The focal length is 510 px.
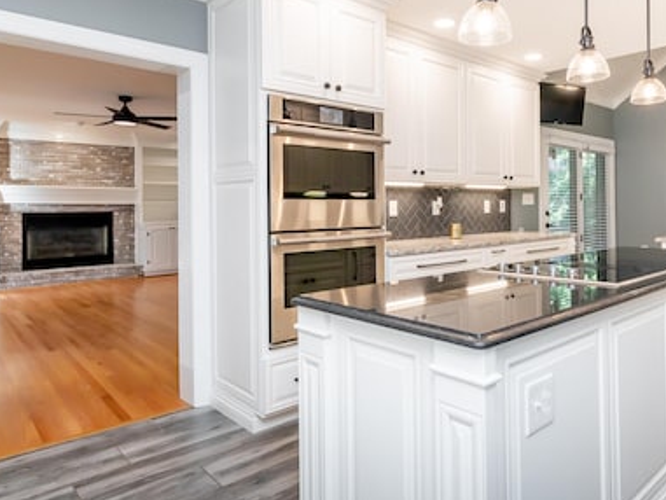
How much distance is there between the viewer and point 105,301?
23.3 ft

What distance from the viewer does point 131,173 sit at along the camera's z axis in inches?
380

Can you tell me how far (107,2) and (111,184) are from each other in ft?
23.4

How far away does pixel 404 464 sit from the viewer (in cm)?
135

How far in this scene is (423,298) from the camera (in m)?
1.54

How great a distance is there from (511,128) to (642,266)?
9.37 feet

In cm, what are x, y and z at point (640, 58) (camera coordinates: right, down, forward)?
(366, -228, 552)

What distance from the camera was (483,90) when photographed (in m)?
4.33

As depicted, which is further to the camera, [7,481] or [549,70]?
[549,70]

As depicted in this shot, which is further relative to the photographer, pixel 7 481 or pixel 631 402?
pixel 7 481

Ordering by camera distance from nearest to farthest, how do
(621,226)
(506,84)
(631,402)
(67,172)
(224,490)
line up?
(631,402), (224,490), (506,84), (621,226), (67,172)

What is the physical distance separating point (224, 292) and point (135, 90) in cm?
378

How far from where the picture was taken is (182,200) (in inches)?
131

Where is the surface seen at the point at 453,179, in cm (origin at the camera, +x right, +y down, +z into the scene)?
(102, -59, 413)

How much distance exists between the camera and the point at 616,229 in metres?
6.60

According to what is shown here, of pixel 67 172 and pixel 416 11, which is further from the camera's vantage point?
pixel 67 172

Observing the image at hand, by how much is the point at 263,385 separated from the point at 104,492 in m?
0.82

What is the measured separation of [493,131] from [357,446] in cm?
362

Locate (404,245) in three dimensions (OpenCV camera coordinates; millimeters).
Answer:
(557, -38, 3820)

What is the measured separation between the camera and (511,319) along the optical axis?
1.22m

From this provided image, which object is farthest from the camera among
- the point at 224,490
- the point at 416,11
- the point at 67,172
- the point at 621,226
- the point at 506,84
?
the point at 67,172

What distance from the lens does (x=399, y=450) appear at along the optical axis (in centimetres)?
136

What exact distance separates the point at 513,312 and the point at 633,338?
645 millimetres
